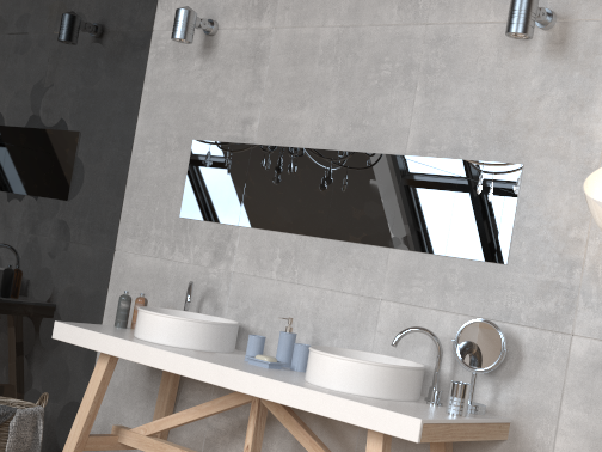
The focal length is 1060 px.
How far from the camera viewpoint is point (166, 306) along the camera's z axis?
5.11 m

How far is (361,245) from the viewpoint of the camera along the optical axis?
4.36m

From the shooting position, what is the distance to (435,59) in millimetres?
4234

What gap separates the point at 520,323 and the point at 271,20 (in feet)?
6.32

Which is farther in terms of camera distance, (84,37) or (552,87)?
(84,37)

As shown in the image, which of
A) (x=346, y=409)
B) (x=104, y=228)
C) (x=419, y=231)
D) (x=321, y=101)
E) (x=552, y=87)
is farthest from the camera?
(x=104, y=228)

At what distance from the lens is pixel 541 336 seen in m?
3.74

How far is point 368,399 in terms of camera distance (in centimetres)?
365

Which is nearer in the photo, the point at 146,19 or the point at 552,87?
the point at 552,87

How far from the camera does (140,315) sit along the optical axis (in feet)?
14.8

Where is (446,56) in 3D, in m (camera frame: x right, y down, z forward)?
(0.58, -0.67, 4.20)

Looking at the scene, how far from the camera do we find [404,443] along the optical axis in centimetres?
408

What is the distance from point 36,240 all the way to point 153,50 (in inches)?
44.6

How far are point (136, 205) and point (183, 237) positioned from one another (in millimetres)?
403

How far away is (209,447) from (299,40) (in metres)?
1.87

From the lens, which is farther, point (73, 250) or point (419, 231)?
point (73, 250)

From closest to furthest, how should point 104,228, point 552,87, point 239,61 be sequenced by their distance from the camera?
point 552,87
point 239,61
point 104,228

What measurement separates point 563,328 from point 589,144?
66cm

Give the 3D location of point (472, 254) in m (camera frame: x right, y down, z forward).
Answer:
(0.65, 0.11, 3.98)

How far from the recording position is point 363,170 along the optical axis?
4396 mm

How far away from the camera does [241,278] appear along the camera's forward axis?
480cm

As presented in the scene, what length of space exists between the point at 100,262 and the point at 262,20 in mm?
1461

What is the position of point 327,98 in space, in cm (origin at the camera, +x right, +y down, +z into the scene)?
(12, -55, 459)
